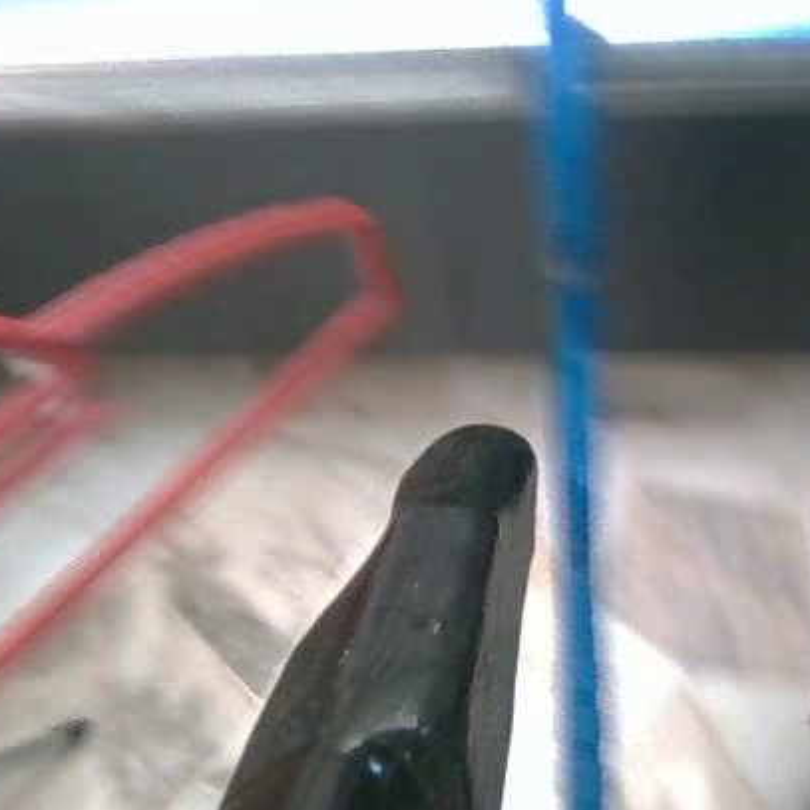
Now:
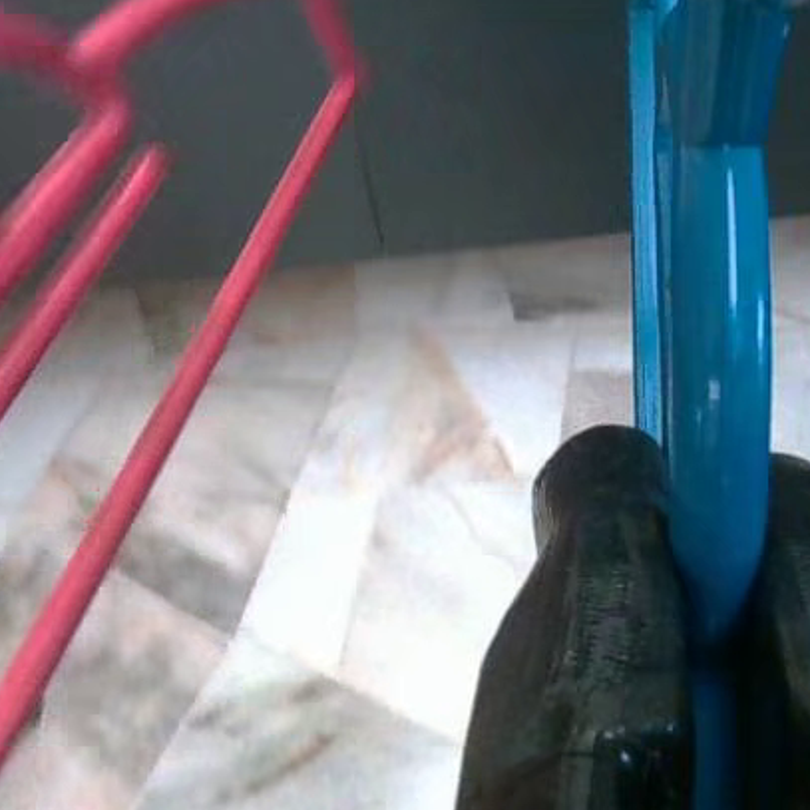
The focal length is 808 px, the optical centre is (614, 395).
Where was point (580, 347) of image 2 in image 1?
[646, 457]
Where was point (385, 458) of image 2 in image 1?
hidden
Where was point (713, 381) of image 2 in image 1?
moved
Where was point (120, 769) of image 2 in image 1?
[135, 808]
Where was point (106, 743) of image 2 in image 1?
[129, 781]
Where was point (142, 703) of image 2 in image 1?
[169, 748]
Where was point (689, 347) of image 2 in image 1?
moved
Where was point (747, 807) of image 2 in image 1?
on the gripper
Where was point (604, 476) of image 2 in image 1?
on the gripper
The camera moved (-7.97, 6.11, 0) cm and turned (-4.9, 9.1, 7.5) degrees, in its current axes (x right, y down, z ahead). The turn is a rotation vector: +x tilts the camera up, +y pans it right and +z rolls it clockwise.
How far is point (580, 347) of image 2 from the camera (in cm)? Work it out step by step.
In image 1: (646, 457)
Lens distortion: small
Without the rotation = (646, 457) rotated by (4.9, -9.1, -7.5) degrees = (521, 392)
Disparity in x = 521 - 580 = -59 px
Pixels from centre = 521 - 614 = -93 px
Depth = (focal length * move right - pixels from centre * move ahead) / disparity = (808 * (-7.97) - (-93) * 0) / (-59) = (-6439.76 - 0) / (-59) = -6439.76 / (-59) = 109.1 cm
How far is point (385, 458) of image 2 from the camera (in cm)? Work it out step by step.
In image 1: hidden, so can't triangulate
Depth by eye ~ 95.9 cm
